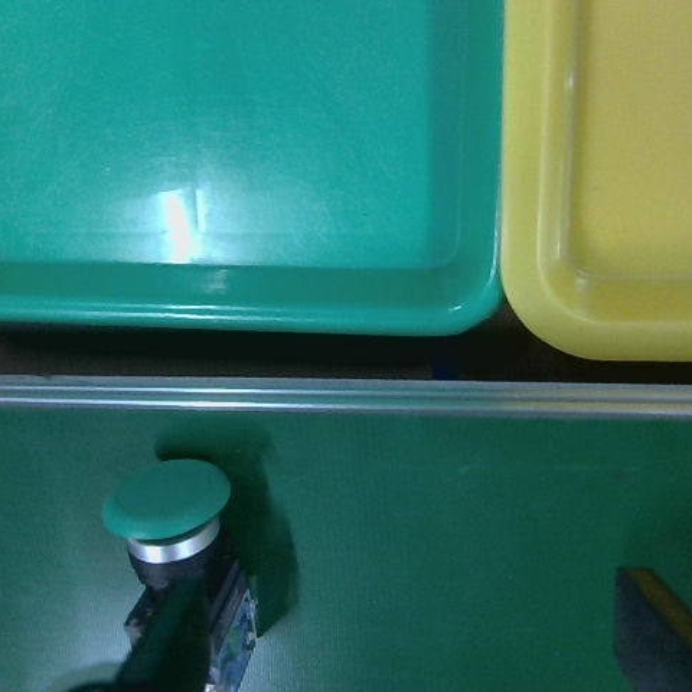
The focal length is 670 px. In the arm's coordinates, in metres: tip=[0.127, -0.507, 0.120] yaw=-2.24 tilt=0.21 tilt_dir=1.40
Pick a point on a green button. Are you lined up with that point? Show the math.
Green button: pixel (176, 496)
Going straight down, the gripper lands at: (426, 493)
Gap right in the image ≈ -0.081 m
Gap up in the image ≈ -0.003 m
Image right, in the arm's axes = (cos(yaw), sin(yaw)) = (cos(-2.24), sin(-2.24)) = (-0.620, -0.784)
Image up, in the arm's axes = (-sin(yaw), cos(yaw)) = (0.784, -0.620)
Move = gap right × image right + gap up × image up = -0.081 × (-0.620, -0.784) + (-0.003) × (0.784, -0.620) = (0.048, 0.065) m
New position = tip + move = (0.127, -0.507) + (0.048, 0.065) = (0.175, -0.442) m
Length of the move = √(0.048² + 0.065²) = 0.081 m
Lined up (within 0.02 m)? 0.081 ≥ 0.02, so no
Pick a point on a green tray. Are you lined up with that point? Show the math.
Green tray: pixel (237, 165)
Going straight down, the gripper lands at: (426, 493)
Gap right in the image ≈ -0.080 m
Gap up in the image ≈ 0.105 m
Image right, in the arm's axes = (cos(yaw), sin(yaw)) = (cos(-2.24), sin(-2.24)) = (-0.620, -0.784)
Image up, in the arm's axes = (-sin(yaw), cos(yaw)) = (0.784, -0.620)
Move = gap right × image right + gap up × image up = -0.080 × (-0.620, -0.784) + 0.105 × (0.784, -0.620) = (0.132, -0.002) m
New position = tip + move = (0.127, -0.507) + (0.132, -0.002) = (0.259, -0.509) m
Length of the move = √(0.132² + (-0.002)²) = 0.132 m
Lined up (within 0.02 m)? 0.132 ≥ 0.02, so no
